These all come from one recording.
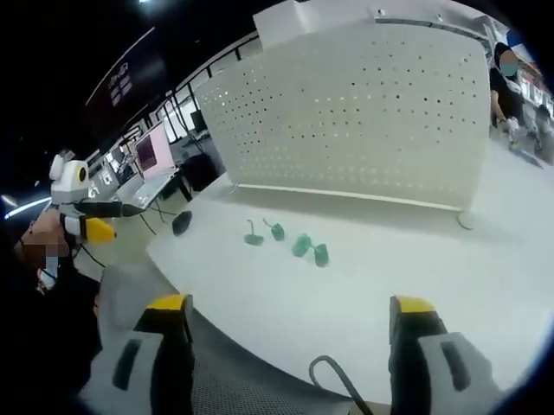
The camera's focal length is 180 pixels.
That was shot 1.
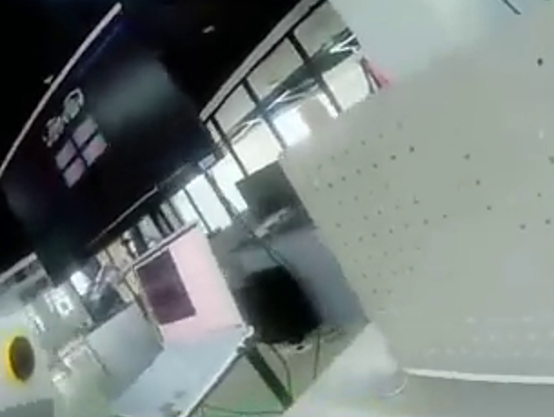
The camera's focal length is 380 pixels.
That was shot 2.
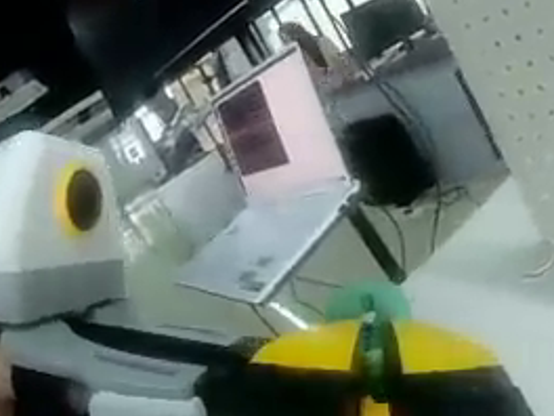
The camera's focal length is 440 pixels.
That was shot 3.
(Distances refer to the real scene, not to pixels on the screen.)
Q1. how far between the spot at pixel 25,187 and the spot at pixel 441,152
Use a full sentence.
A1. Measured in 3D, the distance from the spot at pixel 25,187 to the spot at pixel 441,152 is 263.6 cm.

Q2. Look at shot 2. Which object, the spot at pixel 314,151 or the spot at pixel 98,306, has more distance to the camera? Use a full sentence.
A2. Comparing the spot at pixel 98,306 and the spot at pixel 314,151, the more distant object is the spot at pixel 98,306.

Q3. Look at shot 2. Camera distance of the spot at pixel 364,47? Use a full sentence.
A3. The photo places the spot at pixel 364,47 at a depth of 275.4 cm.

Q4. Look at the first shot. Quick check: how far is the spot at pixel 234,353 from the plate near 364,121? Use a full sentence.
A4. The 3D distance between the spot at pixel 234,353 and the plate near 364,121 comes to 45.7 cm.

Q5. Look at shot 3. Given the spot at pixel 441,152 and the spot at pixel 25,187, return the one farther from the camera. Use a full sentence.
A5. Comparing the spot at pixel 25,187 and the spot at pixel 441,152, the more distant object is the spot at pixel 441,152.

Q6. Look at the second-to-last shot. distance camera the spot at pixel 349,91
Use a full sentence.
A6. The distance between the lens and the spot at pixel 349,91 is 394.5 cm.

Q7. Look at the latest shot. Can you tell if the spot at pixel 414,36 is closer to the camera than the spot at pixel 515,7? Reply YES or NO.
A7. NO

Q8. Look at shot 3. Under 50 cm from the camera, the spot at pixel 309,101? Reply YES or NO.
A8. NO

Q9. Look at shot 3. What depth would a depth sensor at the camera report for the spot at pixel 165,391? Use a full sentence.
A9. The spot at pixel 165,391 lies at roughly 10.9 cm from the camera.

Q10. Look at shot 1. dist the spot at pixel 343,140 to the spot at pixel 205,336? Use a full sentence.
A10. A straight line from the spot at pixel 343,140 to the spot at pixel 205,336 would be 46.0 cm long.

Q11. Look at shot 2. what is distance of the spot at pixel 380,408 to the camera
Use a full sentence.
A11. The spot at pixel 380,408 is at a depth of 48.1 cm.

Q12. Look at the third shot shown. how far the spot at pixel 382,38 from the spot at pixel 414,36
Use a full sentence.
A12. The distance of the spot at pixel 382,38 from the spot at pixel 414,36 is about 21.5 cm.

